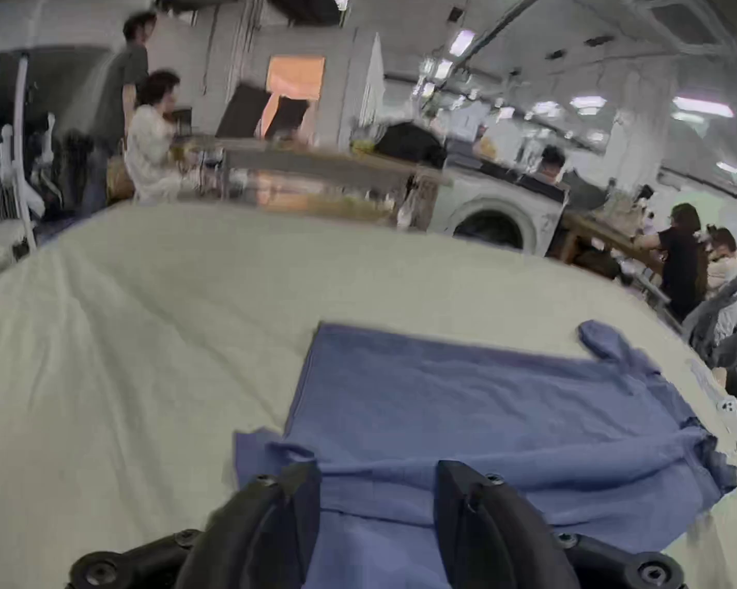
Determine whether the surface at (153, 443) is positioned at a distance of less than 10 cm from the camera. No.
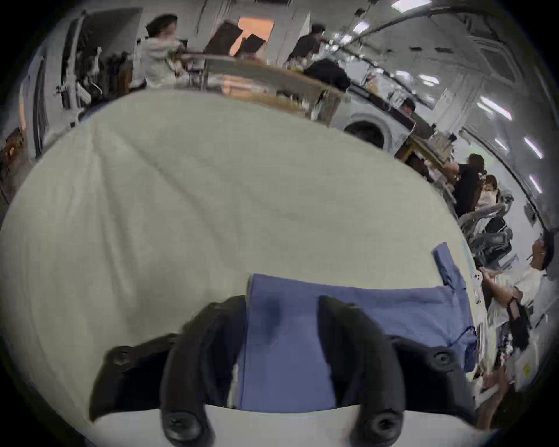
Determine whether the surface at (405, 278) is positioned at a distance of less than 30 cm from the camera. Yes.
